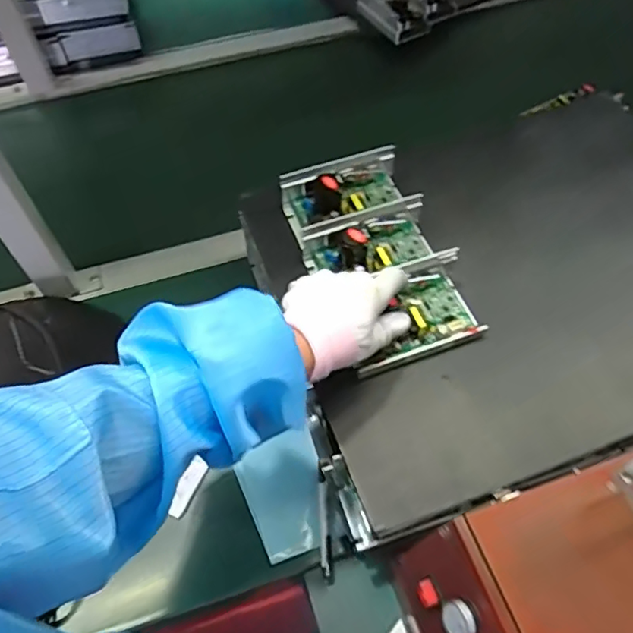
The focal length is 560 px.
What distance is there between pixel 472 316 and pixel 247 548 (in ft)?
1.035

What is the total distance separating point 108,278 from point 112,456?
466 mm

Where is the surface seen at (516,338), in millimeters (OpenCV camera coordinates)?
(196, 22, 547)

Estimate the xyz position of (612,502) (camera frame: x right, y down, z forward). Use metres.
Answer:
(0.220, 0.139, 0.416)

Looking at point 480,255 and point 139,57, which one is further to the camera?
point 139,57

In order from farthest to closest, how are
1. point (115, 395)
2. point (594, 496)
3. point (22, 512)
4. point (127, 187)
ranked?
point (127, 187) > point (594, 496) > point (115, 395) > point (22, 512)

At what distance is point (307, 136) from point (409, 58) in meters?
0.224

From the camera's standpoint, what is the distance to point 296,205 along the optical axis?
2.020ft

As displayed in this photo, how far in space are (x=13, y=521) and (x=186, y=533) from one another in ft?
1.066

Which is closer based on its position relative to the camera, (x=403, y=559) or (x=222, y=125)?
(x=403, y=559)

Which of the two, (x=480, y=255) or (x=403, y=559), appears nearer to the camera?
(x=403, y=559)

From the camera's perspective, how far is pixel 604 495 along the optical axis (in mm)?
419

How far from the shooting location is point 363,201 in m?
0.596

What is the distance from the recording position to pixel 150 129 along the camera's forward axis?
38.55 inches

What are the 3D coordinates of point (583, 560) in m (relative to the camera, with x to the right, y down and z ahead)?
(0.191, 0.174, 0.400)

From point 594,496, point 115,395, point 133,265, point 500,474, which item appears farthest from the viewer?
point 133,265

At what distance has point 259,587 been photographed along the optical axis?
1.795 feet

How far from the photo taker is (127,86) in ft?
3.268

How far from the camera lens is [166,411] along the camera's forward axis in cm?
34.3

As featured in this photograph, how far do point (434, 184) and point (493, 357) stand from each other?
21.6 cm

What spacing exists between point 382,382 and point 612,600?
0.231m

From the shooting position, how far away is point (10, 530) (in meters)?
0.258

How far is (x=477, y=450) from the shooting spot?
1.561 feet
